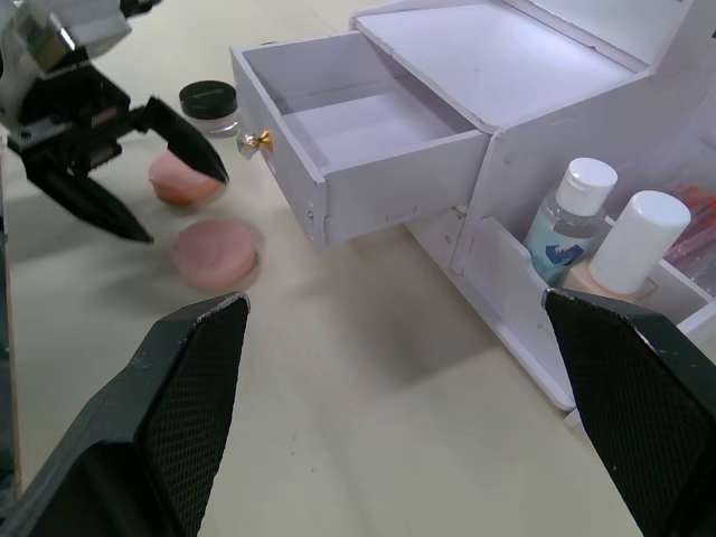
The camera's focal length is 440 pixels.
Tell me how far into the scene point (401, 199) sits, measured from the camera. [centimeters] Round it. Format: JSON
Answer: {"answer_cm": 22}
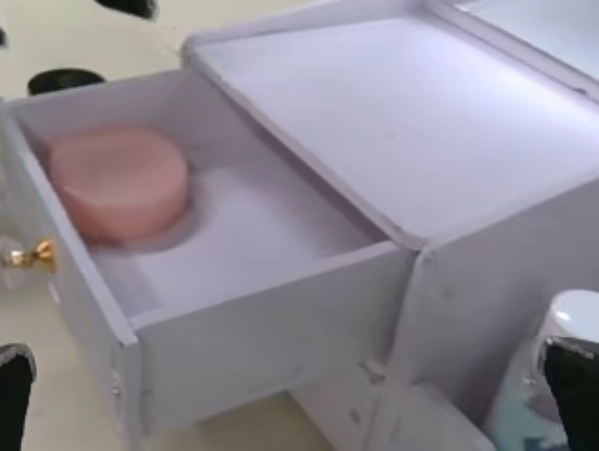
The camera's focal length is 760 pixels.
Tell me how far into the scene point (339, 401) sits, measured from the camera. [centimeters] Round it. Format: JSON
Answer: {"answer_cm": 28}
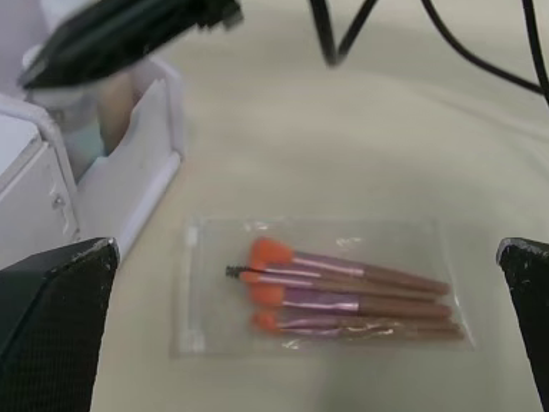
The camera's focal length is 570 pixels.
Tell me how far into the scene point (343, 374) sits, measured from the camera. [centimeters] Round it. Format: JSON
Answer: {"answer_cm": 28}
